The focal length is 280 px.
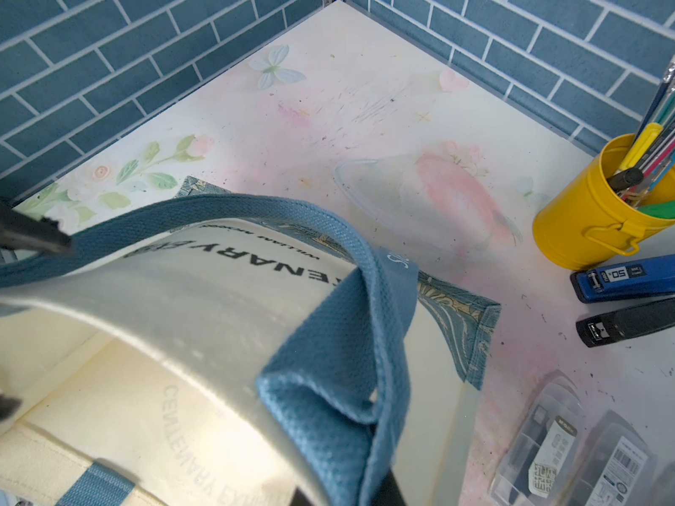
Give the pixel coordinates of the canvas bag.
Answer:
(215, 297)

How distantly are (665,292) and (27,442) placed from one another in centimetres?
61.9

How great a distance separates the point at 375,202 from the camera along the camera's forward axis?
1.380ft

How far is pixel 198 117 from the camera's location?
0.512 metres

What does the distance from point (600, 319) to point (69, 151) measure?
0.814 metres

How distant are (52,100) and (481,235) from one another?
2.191ft

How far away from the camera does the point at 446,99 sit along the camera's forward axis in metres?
0.503

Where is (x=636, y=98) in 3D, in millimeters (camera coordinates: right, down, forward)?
(399, -193, 384)

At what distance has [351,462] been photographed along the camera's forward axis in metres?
0.070

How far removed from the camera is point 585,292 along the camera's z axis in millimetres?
342

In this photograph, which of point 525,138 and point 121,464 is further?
point 525,138

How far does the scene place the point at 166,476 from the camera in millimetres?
240

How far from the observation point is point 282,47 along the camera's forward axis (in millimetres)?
576

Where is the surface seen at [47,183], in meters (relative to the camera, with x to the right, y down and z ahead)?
(-0.506, -0.113, 0.499)

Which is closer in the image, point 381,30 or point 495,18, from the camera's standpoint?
point 495,18

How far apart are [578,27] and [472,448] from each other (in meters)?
0.528

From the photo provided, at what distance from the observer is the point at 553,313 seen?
1.133ft

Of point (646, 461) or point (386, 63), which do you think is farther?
point (386, 63)
